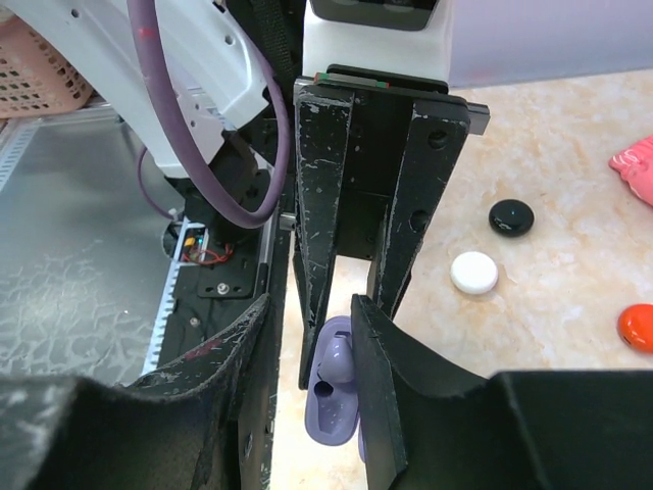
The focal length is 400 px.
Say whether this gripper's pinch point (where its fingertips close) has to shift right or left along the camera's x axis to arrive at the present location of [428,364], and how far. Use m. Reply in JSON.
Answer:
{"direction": "right", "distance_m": 0.025}

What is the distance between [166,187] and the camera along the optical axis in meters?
0.59

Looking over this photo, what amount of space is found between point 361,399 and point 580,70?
0.75 m

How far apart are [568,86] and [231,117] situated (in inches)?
21.20

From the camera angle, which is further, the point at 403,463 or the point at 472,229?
the point at 472,229

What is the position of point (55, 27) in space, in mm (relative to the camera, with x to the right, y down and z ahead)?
(-197, -161, 288)

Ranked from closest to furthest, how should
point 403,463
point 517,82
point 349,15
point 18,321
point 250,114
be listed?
point 403,463
point 349,15
point 250,114
point 18,321
point 517,82

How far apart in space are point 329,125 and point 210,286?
0.37m

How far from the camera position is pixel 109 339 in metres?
0.47

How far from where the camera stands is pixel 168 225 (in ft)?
1.81

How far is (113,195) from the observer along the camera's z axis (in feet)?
1.97

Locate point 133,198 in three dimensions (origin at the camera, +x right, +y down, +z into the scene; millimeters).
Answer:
(-286, -74, 589)

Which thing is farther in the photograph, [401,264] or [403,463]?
[401,264]

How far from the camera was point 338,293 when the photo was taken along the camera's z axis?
464 millimetres

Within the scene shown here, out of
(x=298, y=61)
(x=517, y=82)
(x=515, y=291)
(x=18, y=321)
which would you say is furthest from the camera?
(x=517, y=82)

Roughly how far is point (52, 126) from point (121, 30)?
0.55 meters

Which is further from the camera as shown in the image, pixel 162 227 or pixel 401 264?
pixel 162 227

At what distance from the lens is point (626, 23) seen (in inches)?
23.07

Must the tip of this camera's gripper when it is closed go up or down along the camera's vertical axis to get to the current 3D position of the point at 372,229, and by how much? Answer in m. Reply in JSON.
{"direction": "up", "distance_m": 0.030}

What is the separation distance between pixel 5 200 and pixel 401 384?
0.77 metres

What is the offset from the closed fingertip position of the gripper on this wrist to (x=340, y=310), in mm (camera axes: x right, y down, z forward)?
(19, 50, 304)

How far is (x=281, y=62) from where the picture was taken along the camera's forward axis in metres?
0.24

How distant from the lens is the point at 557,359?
38.9 centimetres

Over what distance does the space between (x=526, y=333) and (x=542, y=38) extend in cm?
47.3

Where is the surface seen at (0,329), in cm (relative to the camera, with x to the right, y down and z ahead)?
(-41.5, 10.3, 50.3)

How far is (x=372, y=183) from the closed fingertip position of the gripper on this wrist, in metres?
0.06

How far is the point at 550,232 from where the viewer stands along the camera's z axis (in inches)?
18.18
